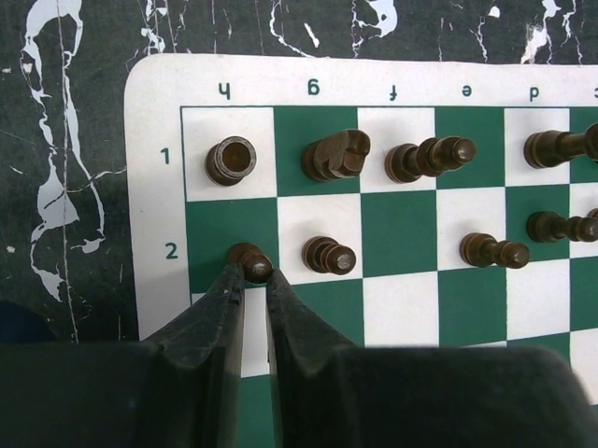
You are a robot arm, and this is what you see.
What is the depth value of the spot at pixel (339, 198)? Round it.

18 centimeters.

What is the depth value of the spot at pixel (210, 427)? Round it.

6 centimeters.

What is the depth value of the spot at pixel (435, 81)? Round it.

19 centimeters.

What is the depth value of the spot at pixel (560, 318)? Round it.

21 centimeters.

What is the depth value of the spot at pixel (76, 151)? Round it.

15 centimeters.

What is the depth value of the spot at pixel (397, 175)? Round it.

18 centimeters.

